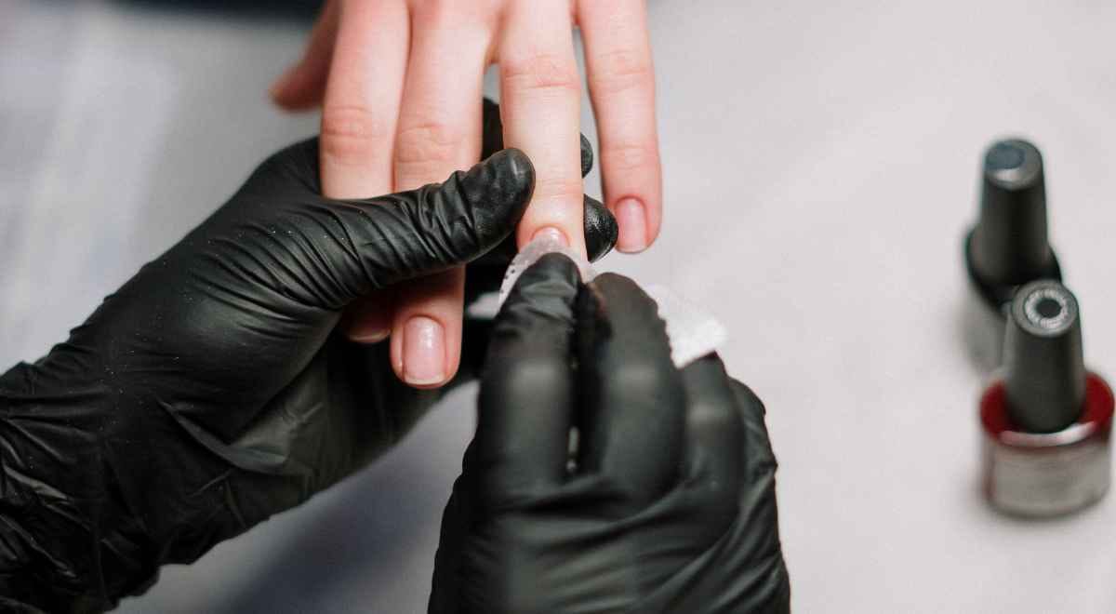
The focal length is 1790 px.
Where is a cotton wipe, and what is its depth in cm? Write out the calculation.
Pixel: (670, 306)
Edge pixels: (519, 252), (722, 341)
Span in the image = √((722 - 519)² + (341 - 252)²) = 222 px
Real span ≈ 4.4 cm
Distance from the camera = focal length · real span / span in the image = 1790 · 4.4 / 222 = 35.5 cm
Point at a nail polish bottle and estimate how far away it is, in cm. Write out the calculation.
Pixel: (1004, 245)
Edge pixels: (984, 367), (1022, 141)
Span in the image = √((1022 - 984)² + (367 - 141)²) = 229 px
Real span ≈ 5.4 cm
Distance from the camera = focal length · real span / span in the image = 1790 · 5.4 / 229 = 42.2 cm
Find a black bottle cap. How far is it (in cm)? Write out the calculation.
Pixel: (1043, 358)
Edge pixels: (1043, 280), (1044, 432)
Span in the image = √((1044 - 1043)² + (432 - 280)²) = 152 px
Real span ≈ 3.3 cm
Distance from the camera = focal length · real span / span in the image = 1790 · 3.3 / 152 = 38.9 cm
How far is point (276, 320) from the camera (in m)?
0.384
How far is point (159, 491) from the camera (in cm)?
39.0
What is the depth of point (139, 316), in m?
0.384
